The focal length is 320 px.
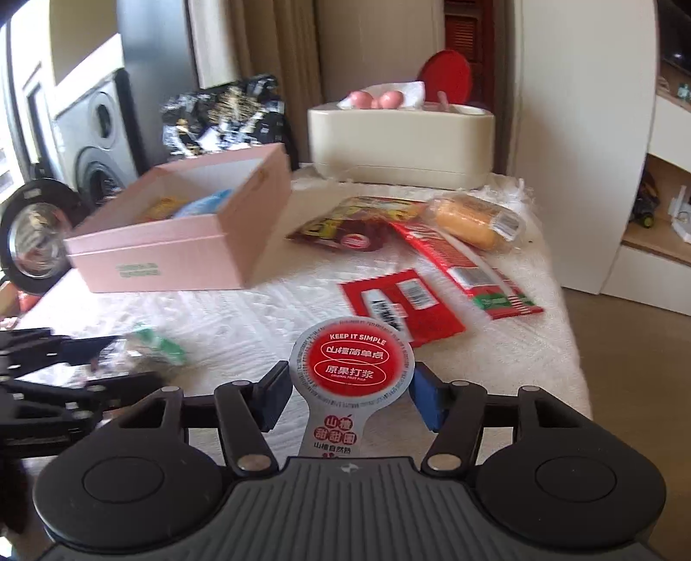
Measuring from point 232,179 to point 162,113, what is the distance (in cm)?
23.1

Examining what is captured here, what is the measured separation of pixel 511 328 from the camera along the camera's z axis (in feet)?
0.636

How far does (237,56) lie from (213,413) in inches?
22.28

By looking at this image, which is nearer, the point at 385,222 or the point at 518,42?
the point at 385,222

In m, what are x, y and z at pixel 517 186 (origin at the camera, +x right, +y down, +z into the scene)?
(0.220, -0.139, 0.365)

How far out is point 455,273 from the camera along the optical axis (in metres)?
0.205

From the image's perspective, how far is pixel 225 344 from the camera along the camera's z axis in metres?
0.203

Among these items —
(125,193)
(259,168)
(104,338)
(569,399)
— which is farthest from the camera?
(125,193)

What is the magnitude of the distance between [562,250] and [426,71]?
2.312 ft

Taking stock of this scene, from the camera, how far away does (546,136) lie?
0.698 metres

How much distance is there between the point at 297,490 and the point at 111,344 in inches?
8.23

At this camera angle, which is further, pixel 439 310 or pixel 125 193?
pixel 125 193

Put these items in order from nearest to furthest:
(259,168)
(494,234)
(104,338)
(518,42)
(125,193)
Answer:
(104,338) → (494,234) → (259,168) → (125,193) → (518,42)

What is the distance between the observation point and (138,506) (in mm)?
38

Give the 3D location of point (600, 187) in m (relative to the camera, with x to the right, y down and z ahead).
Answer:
(0.744, -0.311, 0.702)

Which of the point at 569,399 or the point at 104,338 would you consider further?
the point at 104,338

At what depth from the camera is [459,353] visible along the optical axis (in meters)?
0.183

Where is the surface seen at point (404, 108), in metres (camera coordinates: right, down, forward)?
(0.066, -0.219, 0.336)

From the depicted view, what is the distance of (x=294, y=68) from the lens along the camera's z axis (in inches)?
22.35

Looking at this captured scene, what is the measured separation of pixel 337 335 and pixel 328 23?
0.818 metres

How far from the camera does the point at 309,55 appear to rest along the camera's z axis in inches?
23.64

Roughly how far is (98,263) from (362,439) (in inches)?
10.99

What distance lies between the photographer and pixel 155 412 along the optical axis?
7.2 cm
